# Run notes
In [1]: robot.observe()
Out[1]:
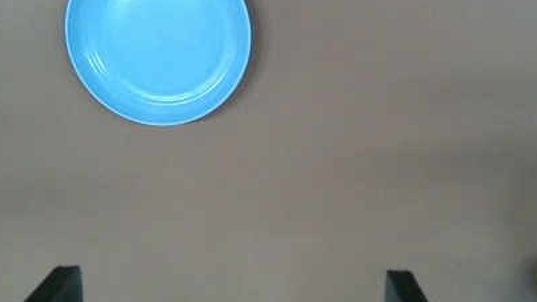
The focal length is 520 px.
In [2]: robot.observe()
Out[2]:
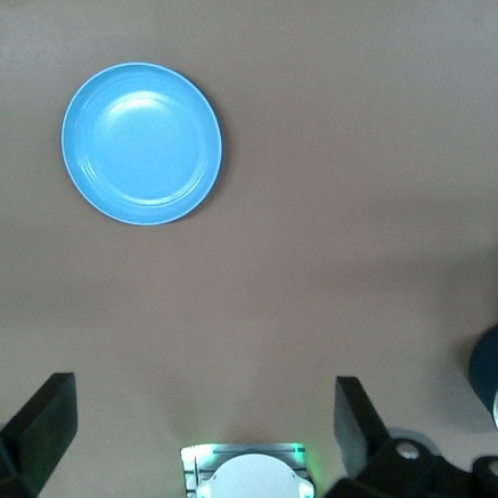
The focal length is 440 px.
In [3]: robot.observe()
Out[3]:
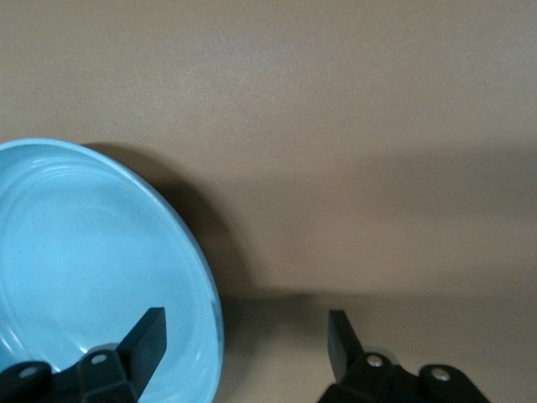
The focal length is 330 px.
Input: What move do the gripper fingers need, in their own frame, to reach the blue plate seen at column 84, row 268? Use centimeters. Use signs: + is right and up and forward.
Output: -10.6, 1.4, 4.2
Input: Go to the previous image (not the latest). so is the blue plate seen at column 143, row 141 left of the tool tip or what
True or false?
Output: True
